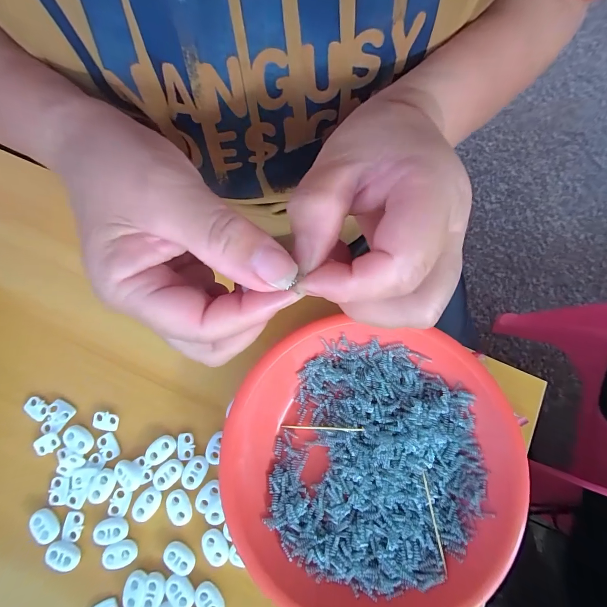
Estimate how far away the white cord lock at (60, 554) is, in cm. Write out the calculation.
Opposite edges: (44, 556), (80, 556)
Actual span ~ 2.5 cm
Span in the image = 80 - 44 = 36 px
Focal length ~ 320 px
Depth = focal length * actual span / span in the image = 320 * 2.5 / 36 = 22.2 cm
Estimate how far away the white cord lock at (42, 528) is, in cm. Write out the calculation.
Opposite edges: (44, 508), (44, 545)
Actual span ~ 2.5 cm
Span in the image = 545 - 508 = 37 px
Depth = focal length * actual span / span in the image = 320 * 2.5 / 37 = 21.6 cm
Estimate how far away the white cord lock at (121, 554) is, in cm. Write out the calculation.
Opposite edges: (101, 562), (138, 548)
Actual span ~ 2.6 cm
Span in the image = sqrt((138 - 101)**2 + (562 - 548)**2) = 40 px
Depth = focal length * actual span / span in the image = 320 * 2.6 / 40 = 20.8 cm
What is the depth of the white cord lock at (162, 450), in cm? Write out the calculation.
Opposite edges: (146, 463), (174, 438)
Actual span ~ 2.7 cm
Span in the image = sqrt((174 - 146)**2 + (463 - 438)**2) = 38 px
Depth = focal length * actual span / span in the image = 320 * 2.7 / 38 = 22.7 cm
